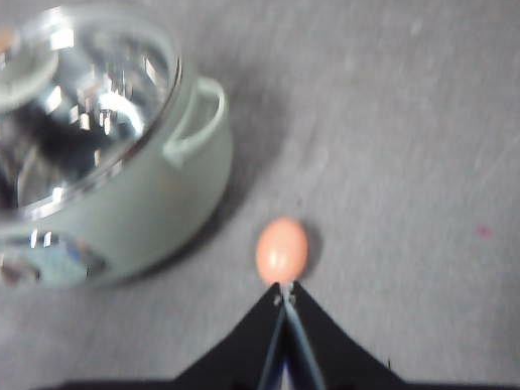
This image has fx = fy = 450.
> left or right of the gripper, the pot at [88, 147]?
left
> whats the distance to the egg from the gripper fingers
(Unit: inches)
approximately 9.1 in
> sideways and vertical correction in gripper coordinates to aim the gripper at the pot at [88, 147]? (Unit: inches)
left 8.4 in, down 1.9 in
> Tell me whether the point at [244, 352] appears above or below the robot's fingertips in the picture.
below
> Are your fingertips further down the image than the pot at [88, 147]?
yes
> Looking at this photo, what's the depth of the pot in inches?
approximately 19.4 in
